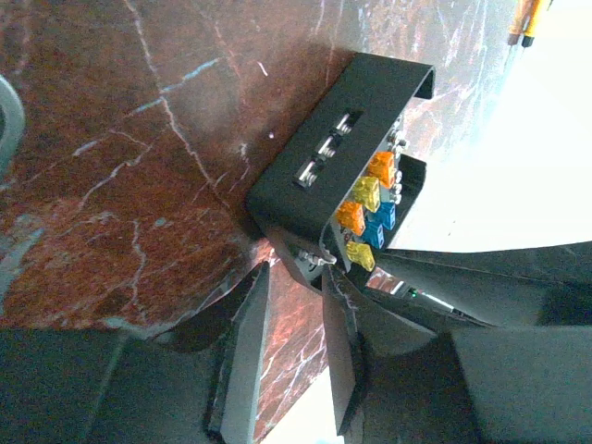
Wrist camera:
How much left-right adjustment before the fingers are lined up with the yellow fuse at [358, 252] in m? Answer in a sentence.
I need to move sideways to line up with the yellow fuse at [358, 252], and the move is 0.034 meters to the right.

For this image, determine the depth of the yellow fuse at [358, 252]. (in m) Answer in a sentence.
The distance from the camera to the yellow fuse at [358, 252] is 0.162 meters.

